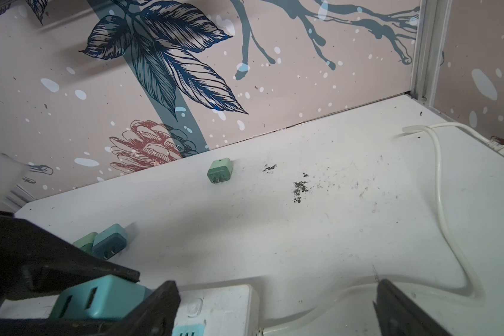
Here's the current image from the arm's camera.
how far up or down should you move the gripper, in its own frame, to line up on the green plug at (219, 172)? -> down by 8.9 centimetres
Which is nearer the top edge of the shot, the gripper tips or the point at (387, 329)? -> the gripper tips
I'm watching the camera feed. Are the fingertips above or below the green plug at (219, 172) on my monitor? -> below
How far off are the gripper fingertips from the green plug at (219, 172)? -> 33.1 centimetres
